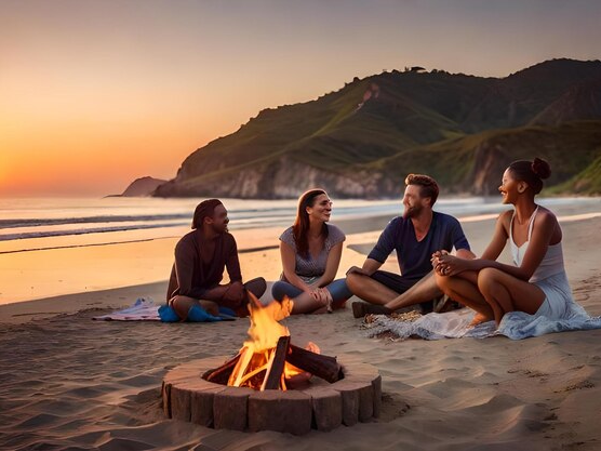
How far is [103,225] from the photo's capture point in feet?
110

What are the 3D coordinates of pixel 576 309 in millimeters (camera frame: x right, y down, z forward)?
(2811, 858, 7117)

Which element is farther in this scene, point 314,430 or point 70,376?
point 70,376

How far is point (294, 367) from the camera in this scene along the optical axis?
16.5 ft

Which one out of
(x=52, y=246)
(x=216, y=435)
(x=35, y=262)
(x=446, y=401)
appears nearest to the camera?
(x=216, y=435)

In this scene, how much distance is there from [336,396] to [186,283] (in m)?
5.11

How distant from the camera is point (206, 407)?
4.56m

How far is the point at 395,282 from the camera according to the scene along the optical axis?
369 inches

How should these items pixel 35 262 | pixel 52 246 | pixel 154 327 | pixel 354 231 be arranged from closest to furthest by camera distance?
pixel 154 327
pixel 35 262
pixel 52 246
pixel 354 231

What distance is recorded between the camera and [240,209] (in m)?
59.4

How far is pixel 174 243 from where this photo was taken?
901 inches

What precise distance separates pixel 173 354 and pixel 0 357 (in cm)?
171

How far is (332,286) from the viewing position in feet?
33.3

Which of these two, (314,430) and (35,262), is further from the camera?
(35,262)

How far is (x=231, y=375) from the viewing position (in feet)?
16.5

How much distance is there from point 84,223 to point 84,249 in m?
14.8

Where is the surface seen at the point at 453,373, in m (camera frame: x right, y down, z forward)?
(1.29, 1.25, 5.90)

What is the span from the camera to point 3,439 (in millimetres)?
4452

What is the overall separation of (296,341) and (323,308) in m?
2.23

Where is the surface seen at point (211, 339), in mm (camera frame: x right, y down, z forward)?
(-1039, 1322, 8150)

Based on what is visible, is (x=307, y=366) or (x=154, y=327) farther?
(x=154, y=327)

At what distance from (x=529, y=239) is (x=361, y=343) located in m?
2.09

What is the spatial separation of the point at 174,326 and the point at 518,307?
172 inches
